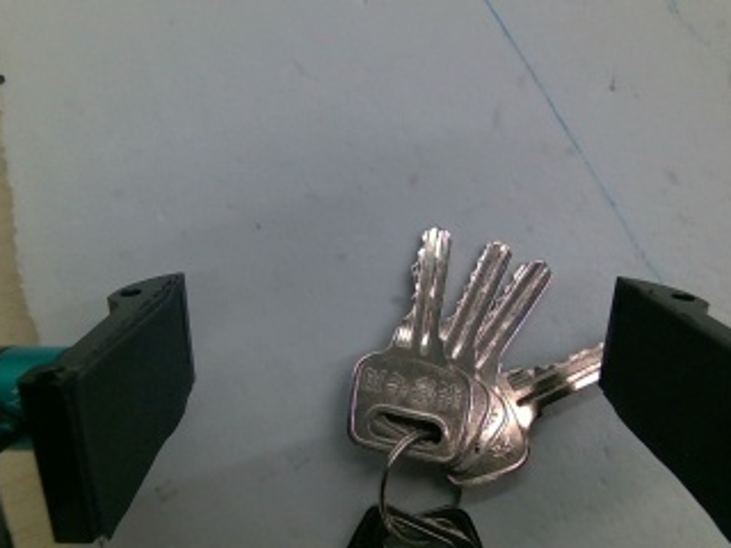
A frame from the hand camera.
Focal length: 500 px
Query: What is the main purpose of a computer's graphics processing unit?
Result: Rendering images and graphics
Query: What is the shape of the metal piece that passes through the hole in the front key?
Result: It is a round ring.
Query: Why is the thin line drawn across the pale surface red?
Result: The thin line is actually blue, not red.
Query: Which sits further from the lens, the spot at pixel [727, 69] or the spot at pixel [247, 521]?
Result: the spot at pixel [727, 69]
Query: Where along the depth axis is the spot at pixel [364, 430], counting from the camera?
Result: about 98 mm
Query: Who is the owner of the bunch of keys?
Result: The photo does not show who owns the keys.
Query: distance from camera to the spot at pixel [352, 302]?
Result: about 112 mm
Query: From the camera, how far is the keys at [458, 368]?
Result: about 106 mm
